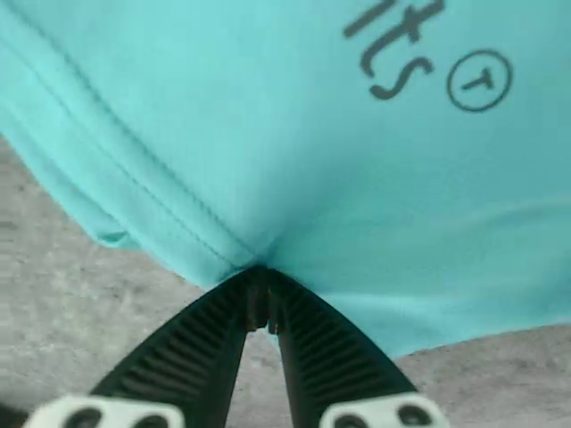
<question>What depth would a depth sensor at the camera report for point [548, 360]? In meters, please.</question>
<answer>The camera is 0.155 m from point [548, 360].</answer>
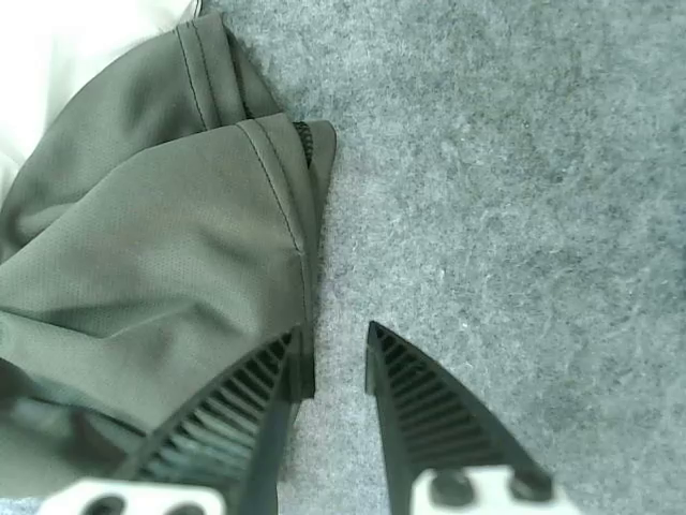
<question>What depth would a depth sensor at the camera report for the olive shirt at [140, 247]? In meters, please.</question>
<answer>The camera is 0.184 m from the olive shirt at [140, 247].</answer>
